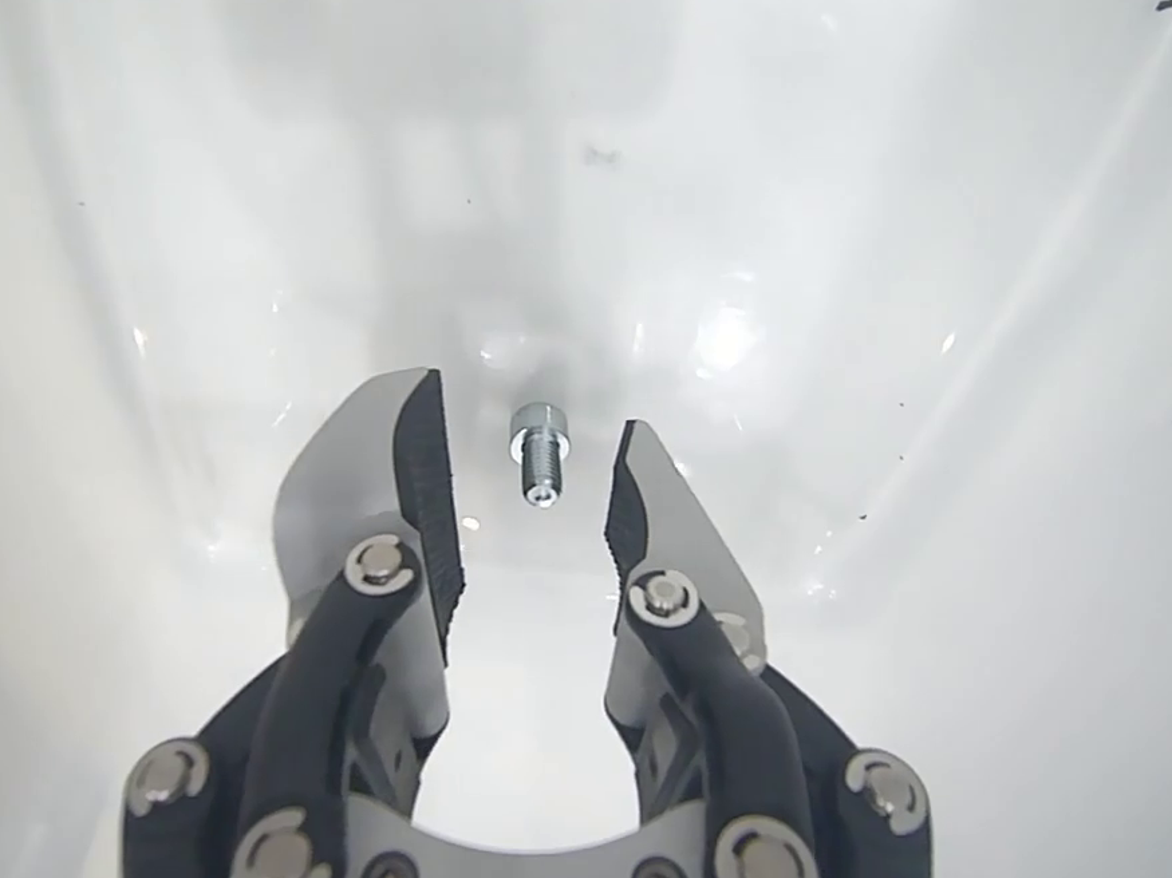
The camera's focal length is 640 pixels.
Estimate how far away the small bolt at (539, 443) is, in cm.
13.4
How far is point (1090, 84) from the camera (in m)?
0.095
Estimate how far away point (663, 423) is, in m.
0.137
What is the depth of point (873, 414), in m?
0.136
